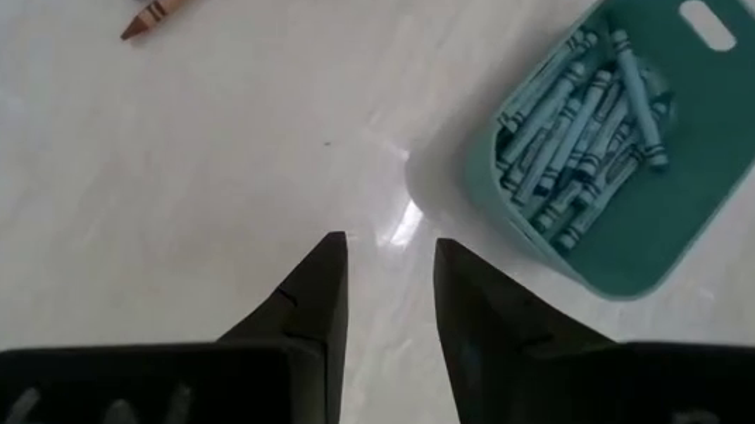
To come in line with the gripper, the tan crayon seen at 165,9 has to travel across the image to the right.
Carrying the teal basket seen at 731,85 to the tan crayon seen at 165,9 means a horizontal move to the left in the frame.
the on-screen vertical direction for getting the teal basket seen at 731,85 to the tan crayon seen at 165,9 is up
